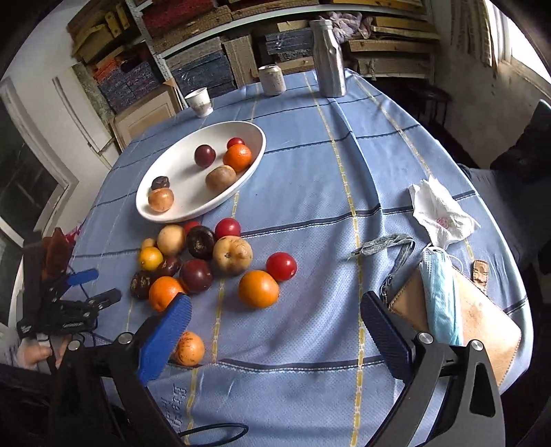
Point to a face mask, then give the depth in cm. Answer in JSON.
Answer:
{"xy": [440, 295], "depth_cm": 13.2}

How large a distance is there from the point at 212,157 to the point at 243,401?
1.173 feet

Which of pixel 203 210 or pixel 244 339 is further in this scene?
pixel 203 210

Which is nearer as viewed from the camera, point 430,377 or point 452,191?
point 430,377

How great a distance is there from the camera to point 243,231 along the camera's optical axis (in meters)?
0.268

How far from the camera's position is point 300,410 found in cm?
13.9

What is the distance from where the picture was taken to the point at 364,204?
0.241 meters

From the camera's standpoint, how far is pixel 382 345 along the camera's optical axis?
0.253ft

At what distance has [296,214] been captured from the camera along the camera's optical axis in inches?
10.32

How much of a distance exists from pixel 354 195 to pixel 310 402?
237 mm

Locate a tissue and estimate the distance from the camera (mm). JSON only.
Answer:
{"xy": [440, 213], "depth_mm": 199}

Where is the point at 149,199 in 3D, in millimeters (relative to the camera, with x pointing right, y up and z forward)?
(-204, 56, 292)

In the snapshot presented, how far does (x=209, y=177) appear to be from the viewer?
0.275 metres

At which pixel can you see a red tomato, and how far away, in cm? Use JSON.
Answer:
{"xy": [281, 265], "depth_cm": 20.4}

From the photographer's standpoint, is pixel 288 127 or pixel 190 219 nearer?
pixel 190 219

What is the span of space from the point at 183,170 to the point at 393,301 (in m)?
0.403

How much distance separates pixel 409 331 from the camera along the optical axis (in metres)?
0.067

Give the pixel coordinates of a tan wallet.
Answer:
(482,323)

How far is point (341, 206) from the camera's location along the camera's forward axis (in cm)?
25.2

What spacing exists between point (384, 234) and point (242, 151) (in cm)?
22.4

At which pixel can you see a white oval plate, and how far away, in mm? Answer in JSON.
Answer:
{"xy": [255, 132], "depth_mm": 344}

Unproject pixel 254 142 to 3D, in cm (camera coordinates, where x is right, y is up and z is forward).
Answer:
(-3.9, 15.8, 34.0)
